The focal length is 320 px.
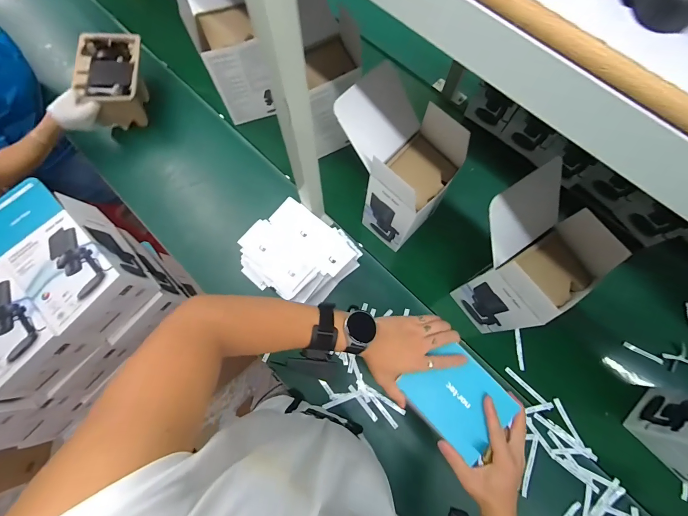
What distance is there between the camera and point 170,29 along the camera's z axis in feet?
3.91

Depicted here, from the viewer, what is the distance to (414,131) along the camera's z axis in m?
0.61

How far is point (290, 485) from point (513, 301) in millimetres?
437

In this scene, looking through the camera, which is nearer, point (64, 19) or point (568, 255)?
point (568, 255)

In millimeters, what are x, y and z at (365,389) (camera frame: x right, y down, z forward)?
(46, 282, 680)

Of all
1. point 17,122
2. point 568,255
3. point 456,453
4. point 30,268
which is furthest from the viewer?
point 17,122

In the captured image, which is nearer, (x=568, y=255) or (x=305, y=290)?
(x=568, y=255)

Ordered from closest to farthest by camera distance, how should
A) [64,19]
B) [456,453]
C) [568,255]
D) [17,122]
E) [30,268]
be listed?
1. [456,453]
2. [568,255]
3. [30,268]
4. [17,122]
5. [64,19]

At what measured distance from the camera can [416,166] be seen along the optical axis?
60.7 centimetres

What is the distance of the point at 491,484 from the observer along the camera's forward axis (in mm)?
427

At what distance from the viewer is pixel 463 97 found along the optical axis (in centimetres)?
89.5

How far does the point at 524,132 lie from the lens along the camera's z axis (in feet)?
2.63

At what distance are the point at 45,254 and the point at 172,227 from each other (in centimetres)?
25.9

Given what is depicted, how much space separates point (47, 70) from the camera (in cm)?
101.3

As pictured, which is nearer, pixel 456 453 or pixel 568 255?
pixel 456 453

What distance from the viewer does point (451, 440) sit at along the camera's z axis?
0.45m

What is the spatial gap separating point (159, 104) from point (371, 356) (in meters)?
0.94

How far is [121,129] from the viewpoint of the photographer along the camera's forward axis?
89.4 centimetres

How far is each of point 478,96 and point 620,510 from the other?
37.33 inches

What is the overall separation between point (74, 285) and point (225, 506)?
0.58 metres

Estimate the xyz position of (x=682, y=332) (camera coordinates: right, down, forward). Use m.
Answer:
(0.748, 0.164, 0.698)

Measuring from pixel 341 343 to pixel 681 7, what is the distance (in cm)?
40.3

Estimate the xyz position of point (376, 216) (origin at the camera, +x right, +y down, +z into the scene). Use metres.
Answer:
(0.072, -0.093, 0.701)
